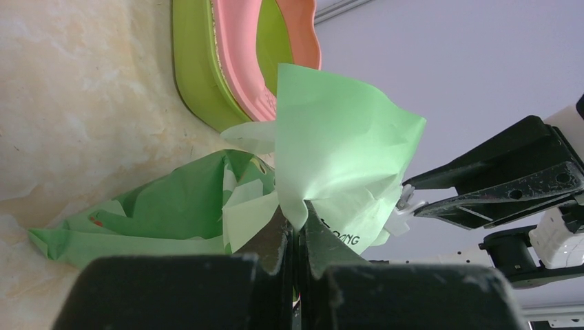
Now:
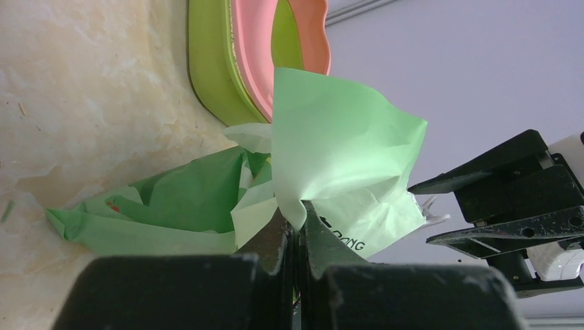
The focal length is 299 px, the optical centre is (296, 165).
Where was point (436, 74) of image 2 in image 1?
[430, 66]
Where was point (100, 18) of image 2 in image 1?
[79, 31]
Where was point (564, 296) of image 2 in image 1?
[569, 284]
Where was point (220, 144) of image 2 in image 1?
[211, 150]
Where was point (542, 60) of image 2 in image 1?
[537, 47]
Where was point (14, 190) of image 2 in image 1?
out of view
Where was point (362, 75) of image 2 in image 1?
[356, 71]
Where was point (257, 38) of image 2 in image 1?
[241, 42]
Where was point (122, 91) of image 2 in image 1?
[105, 104]
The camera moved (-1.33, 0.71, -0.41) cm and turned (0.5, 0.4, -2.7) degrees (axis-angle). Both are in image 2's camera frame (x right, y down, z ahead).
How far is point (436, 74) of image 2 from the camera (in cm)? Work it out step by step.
Match in image 1: (430, 66)
Lens distortion: small
With the camera's turn undone = (430, 66) rotated by (-0.5, -0.4, 2.7) degrees = (432, 76)
Parallax in x = 432 - 436 = -4 px, too small to triangulate
Estimated depth ≈ 89.4 cm
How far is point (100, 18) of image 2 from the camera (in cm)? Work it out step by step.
Match in image 1: (79, 31)
Lens distortion: small
With the camera's turn undone = (79, 31) rotated by (-0.5, -0.4, 2.7) degrees = (83, 23)
Parallax in x = 83 - 100 = -17 px
Pixels from centre = 83 - 296 = -213 px
Depth = (focal length · move right - pixels from centre · move ahead) / parallax = (299 · (-1.33) - (-213) · (-0.41)) / (-17) = (-397.67 - 87.33) / (-17) = -485 / (-17) = 28.5 cm
